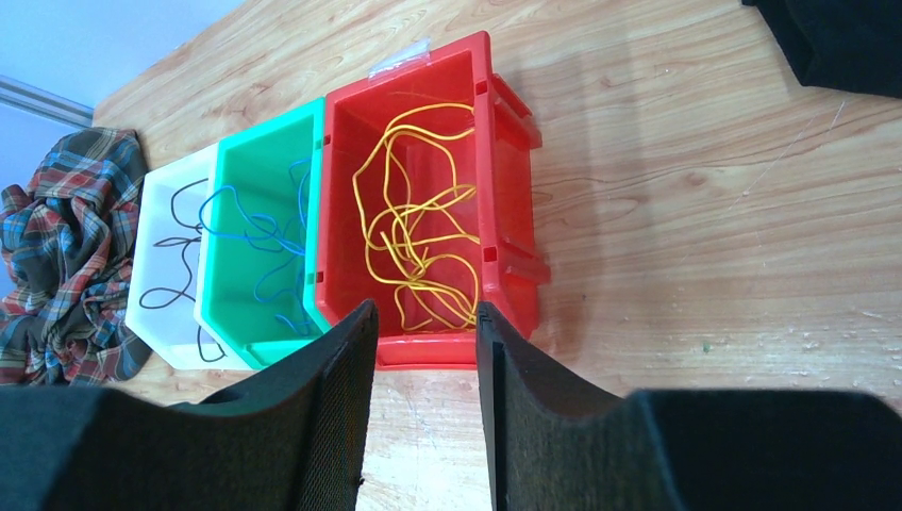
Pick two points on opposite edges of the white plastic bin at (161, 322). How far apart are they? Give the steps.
Physical size ≈ 18.4 cm
Opposite edges: (162, 167), (191, 369)
Size in pixels = √((191 − 162)² + (369 − 167)²) = 204 px
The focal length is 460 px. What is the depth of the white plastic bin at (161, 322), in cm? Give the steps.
Distance = focal length × physical size ÷ size in pixels = 460 × 18.4 ÷ 204 = 41.5 cm
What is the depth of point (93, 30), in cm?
59.1
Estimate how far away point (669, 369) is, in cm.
23.7
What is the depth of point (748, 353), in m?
0.219
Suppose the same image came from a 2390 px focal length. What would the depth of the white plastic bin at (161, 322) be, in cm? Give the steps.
Distance = focal length × physical size ÷ size in pixels = 2390 × 18.4 ÷ 204 = 215.6 cm
